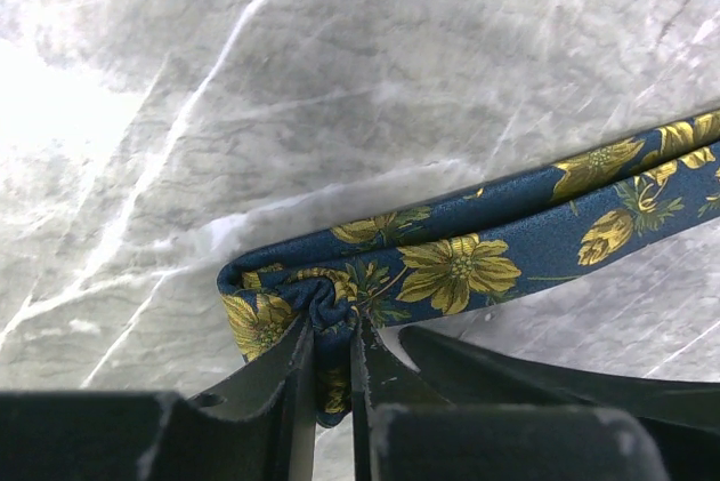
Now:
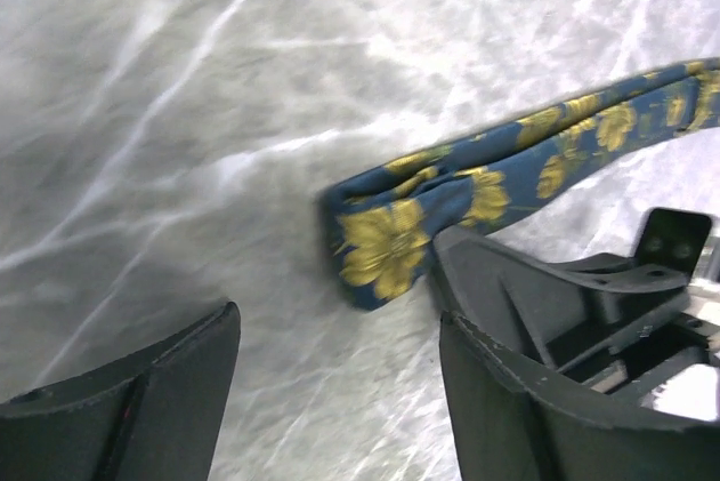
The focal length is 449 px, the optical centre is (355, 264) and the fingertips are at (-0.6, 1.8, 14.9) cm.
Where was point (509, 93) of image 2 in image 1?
[610, 110]
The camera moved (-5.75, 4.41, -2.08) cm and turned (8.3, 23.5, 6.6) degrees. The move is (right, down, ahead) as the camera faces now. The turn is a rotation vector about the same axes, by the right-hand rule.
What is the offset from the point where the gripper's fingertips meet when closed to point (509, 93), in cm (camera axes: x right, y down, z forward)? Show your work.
Same point in image 1: (610, 110)
Lens distortion: small
Without the rotation = (610, 110) rotated by (-8.3, -23.5, -6.6) degrees = (386, 180)
Shift in x = 386 - 509 = -123 px
Pixels from centre = 386 - 355 = 31 px
Depth = (focal length * move right - pixels from centre * move ahead) / shift = (449 * (-5.75) - 31 * (-2.08)) / (-123) = (-2581.75 - (-64.48)) / (-123) = -2517.27 / (-123) = 20.5 cm
Right of the camera = (x - centre x) * depth / focal length = (509 - 355) * 20.5 / 449 = 7.0 cm
Down from the camera = (y - centre y) * depth / focal length = (93 - 264) * 20.5 / 449 = -7.8 cm
Offset = (right, down, depth) - fingertips = (7.0, -7.8, 20.5) - (-0.6, 1.8, 14.9) = (7.6, -9.6, 5.6) cm
Would closing now pinch that exact spot? no
